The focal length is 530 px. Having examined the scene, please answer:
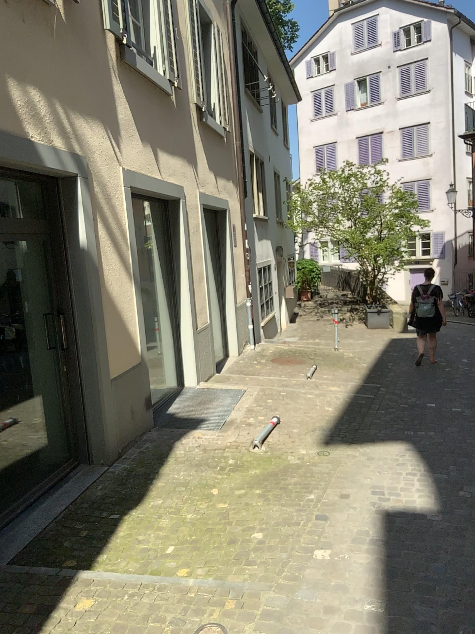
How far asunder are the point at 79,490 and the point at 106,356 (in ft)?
3.69

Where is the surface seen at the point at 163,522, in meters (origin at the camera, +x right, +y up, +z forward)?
(-0.50, -1.38, 3.52)

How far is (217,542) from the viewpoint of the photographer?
3.18 meters

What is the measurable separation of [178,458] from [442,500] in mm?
2251

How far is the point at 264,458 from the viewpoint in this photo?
4559 millimetres

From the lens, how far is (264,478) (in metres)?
4.12

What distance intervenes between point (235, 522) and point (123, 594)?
3.10 ft

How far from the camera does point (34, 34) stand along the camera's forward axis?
380 cm

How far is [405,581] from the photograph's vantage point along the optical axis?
2605 millimetres

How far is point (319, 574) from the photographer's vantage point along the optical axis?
2.72 meters

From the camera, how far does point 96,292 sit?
4488 millimetres

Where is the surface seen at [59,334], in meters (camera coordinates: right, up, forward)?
(-1.52, -0.16, 4.48)

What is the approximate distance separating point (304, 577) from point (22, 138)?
3.24 metres

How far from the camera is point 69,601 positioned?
261cm

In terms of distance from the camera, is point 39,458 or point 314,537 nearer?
point 314,537

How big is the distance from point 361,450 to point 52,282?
119 inches

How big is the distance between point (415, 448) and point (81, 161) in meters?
3.72

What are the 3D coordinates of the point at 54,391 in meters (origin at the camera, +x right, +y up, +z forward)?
(-1.61, -0.66, 4.62)

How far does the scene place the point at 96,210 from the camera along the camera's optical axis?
4570 millimetres
